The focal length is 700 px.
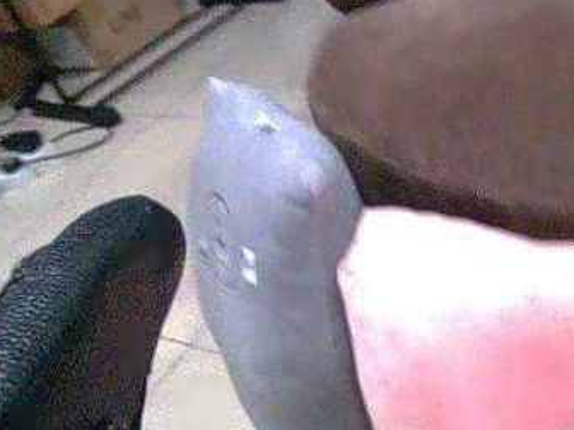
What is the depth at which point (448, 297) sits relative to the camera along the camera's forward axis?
421 mm

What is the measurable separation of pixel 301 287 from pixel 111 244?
44.8 cm

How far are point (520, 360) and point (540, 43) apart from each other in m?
0.236

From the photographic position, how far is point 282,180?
1.668ft

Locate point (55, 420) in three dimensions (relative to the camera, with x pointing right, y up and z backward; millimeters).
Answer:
(-21, -19, -67)

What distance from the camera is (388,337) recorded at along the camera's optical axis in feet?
1.487

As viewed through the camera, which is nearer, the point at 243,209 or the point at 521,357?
the point at 521,357

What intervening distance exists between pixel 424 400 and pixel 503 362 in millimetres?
65

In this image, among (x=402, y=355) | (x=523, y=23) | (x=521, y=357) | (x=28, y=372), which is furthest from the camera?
(x=523, y=23)

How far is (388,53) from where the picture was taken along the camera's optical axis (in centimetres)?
59.5

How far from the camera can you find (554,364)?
37.8 cm

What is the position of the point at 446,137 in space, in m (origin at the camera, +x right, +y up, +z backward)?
(0.116, 0.056, -0.497)

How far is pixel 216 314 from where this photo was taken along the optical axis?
612mm

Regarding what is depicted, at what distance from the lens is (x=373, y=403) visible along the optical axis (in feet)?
1.602

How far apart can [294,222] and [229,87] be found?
0.229m

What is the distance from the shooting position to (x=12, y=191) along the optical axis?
1.625 meters

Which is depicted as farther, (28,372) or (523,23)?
(523,23)

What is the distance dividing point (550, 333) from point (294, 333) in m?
0.226

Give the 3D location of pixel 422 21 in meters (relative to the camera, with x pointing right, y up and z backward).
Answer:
(0.120, 0.171, -0.605)

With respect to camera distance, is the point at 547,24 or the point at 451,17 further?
the point at 451,17

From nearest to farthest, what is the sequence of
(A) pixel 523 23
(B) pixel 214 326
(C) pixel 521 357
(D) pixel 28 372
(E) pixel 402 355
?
(D) pixel 28 372 < (C) pixel 521 357 < (E) pixel 402 355 < (A) pixel 523 23 < (B) pixel 214 326

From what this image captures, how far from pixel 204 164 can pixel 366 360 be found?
0.242 metres

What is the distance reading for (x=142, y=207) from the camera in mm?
94
